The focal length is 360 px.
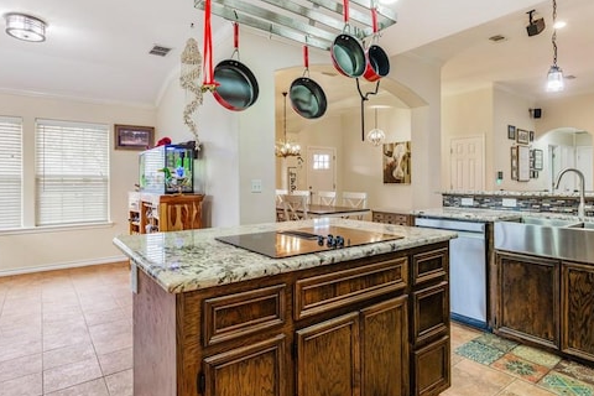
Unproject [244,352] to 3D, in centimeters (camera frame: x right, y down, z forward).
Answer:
(-18, 51, 120)

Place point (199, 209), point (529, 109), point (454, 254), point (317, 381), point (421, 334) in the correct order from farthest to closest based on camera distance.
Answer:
point (529, 109) > point (199, 209) > point (454, 254) > point (421, 334) > point (317, 381)

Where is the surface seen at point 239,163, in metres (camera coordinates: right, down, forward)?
(-0.50, -0.29, 3.08)

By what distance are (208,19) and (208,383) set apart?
4.28 feet

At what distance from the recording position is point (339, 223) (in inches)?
90.6

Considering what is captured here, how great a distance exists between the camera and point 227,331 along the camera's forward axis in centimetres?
116

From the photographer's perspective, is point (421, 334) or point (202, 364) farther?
point (421, 334)

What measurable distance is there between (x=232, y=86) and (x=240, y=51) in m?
1.29

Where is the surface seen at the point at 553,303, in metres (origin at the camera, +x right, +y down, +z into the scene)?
(1.74, 0.72, 2.48)

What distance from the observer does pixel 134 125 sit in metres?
5.47

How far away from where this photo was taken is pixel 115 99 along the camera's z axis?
521 centimetres

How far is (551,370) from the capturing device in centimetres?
233

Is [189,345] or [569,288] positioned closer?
[189,345]

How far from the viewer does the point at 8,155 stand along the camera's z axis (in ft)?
15.0

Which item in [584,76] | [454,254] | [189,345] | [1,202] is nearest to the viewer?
[189,345]

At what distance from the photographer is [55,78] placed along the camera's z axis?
4.45 metres

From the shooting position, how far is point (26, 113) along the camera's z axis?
4.66 m

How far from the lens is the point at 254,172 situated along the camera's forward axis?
3.16 metres

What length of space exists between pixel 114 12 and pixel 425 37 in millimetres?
2790

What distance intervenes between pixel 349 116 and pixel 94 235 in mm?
5799

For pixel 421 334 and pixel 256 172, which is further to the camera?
pixel 256 172

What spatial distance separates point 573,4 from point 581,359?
2.84 metres

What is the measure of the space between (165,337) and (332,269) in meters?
0.65
